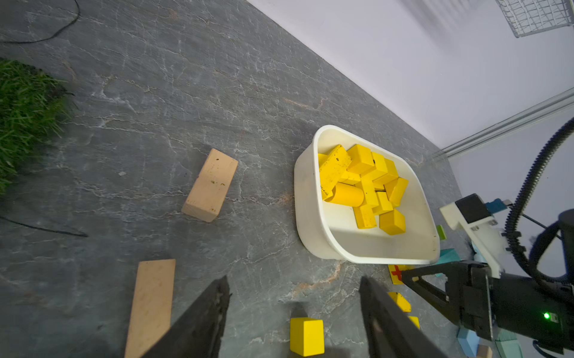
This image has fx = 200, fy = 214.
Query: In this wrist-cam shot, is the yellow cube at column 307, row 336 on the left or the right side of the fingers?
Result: Right
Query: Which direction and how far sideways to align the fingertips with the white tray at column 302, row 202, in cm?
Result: Right: 1.6 centimetres
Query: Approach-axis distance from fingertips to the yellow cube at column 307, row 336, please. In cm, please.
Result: 4.3 centimetres
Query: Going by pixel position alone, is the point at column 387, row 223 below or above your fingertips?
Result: Above
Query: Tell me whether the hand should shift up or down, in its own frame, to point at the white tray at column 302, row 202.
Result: Down
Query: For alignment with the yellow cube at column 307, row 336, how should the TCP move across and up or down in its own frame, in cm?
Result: Right: 1.6 centimetres; down: 12.3 centimetres
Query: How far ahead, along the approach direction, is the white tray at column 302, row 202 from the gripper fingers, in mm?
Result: 141 millimetres
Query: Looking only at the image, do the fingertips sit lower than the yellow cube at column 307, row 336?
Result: No
